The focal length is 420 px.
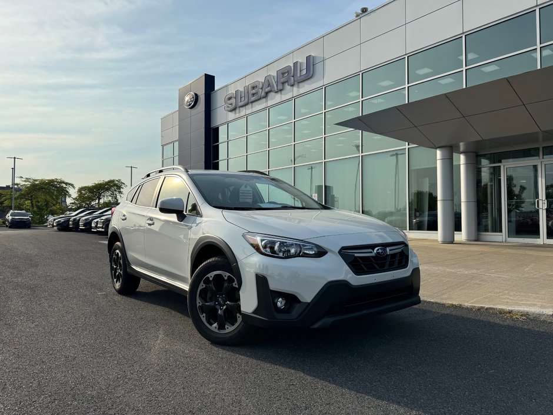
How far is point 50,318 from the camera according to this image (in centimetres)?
459

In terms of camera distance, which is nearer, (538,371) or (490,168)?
(538,371)

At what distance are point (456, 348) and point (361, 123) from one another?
9676 millimetres

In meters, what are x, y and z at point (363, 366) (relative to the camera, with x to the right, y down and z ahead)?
(0.67, 1.21, 3.22)

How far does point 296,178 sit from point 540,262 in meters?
12.6

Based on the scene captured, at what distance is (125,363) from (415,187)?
1348 centimetres

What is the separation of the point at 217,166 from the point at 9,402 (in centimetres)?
2422

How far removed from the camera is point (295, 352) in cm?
354

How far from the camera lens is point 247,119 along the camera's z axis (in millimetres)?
23328

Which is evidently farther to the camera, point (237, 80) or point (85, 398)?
point (237, 80)

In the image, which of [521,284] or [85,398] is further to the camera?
[521,284]

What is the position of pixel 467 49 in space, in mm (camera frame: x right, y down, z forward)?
(6068, -4996, 13383)

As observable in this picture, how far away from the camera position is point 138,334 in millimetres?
4020

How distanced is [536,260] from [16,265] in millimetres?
10845

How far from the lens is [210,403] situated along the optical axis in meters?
2.62

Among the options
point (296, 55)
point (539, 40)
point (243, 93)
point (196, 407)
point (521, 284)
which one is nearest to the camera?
point (196, 407)

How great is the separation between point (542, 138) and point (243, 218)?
11.2 m

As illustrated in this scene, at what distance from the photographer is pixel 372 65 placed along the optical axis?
53.6ft

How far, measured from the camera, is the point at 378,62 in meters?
16.1

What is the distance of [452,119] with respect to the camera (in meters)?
11.0

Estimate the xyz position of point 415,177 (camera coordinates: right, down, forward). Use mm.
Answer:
(4975, -1073, 15102)

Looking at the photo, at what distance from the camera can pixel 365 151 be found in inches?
657

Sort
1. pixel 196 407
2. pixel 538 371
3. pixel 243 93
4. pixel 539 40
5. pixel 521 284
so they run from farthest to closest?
pixel 243 93 > pixel 539 40 > pixel 521 284 > pixel 538 371 > pixel 196 407
